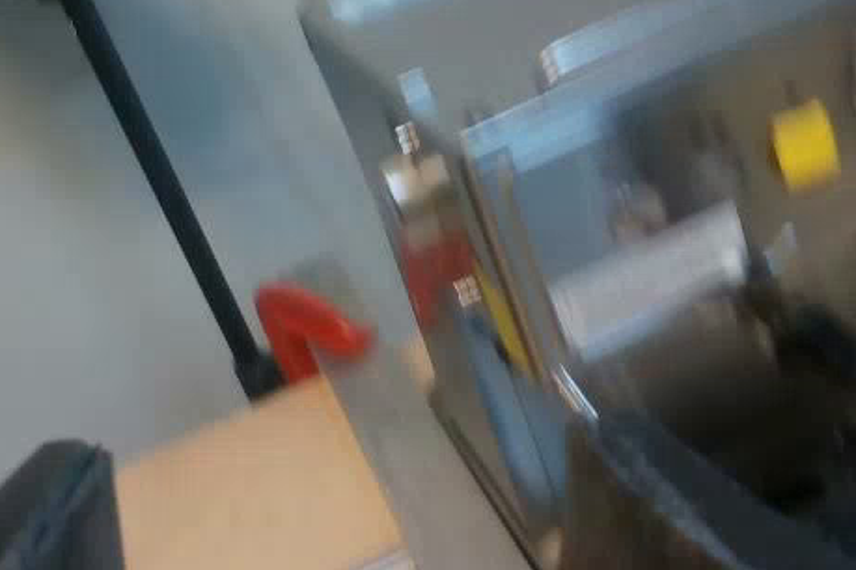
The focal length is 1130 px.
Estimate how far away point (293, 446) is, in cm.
79.7
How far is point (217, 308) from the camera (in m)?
1.014
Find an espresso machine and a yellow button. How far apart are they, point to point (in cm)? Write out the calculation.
Espresso machine: at (610, 97), depth ≈ 35.7 cm
Yellow button: at (804, 140), depth ≈ 37.6 cm
Offset across the image ≈ 7.0 cm
Depth offset = 37.6 - 35.7 = 1.9 cm
Total distance = √(offset across the image² + depth offset²) = √(7.0² + 1.9²) = 7.3 cm
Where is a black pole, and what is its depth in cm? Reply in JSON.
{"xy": [254, 367], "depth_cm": 99.1}
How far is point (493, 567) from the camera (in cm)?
56.3
